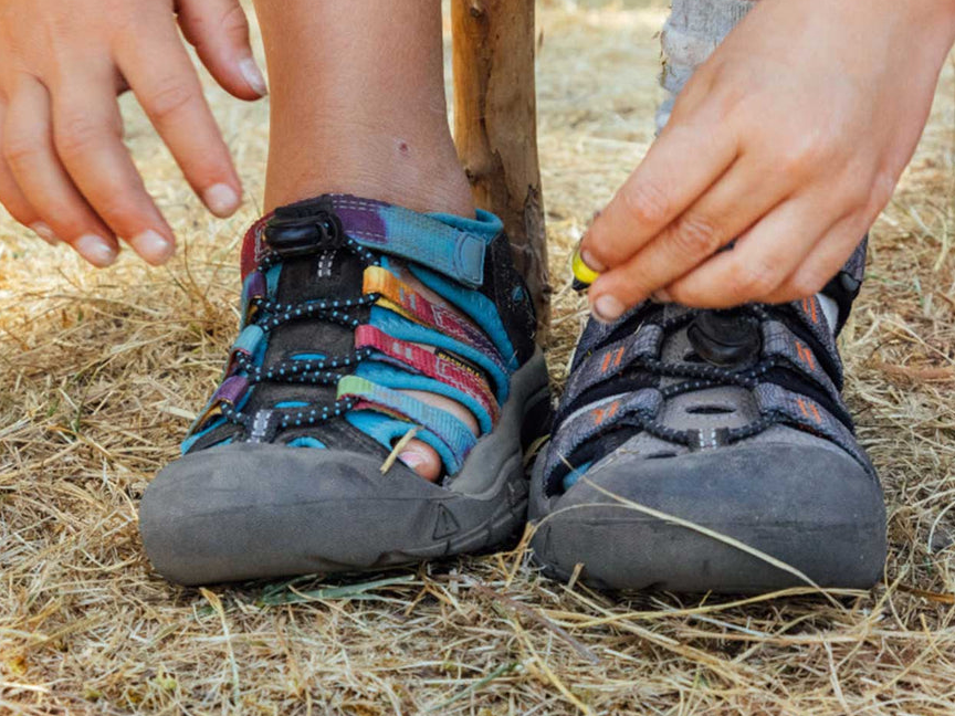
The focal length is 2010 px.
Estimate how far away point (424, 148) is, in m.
0.524
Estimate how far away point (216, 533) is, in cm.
45.0
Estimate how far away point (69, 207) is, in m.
0.411
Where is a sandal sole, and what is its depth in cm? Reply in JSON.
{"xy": [337, 504], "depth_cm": 45.4}
